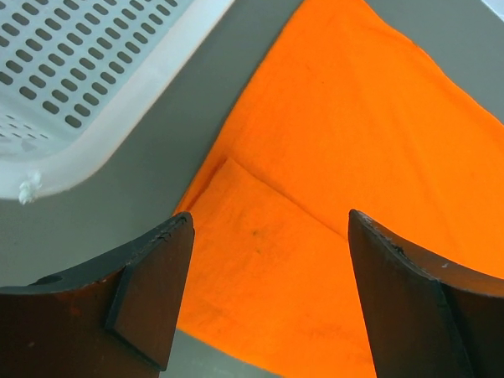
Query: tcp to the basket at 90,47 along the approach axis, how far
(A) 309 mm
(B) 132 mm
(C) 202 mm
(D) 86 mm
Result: (B)
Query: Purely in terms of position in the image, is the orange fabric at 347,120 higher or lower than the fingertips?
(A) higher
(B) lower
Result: (A)
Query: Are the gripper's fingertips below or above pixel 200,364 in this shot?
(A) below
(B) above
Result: (B)
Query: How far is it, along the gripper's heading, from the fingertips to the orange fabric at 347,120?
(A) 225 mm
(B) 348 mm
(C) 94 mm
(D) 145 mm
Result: (D)
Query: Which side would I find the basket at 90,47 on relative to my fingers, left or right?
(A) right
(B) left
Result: (B)
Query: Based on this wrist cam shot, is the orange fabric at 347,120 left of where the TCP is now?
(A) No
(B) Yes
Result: (A)
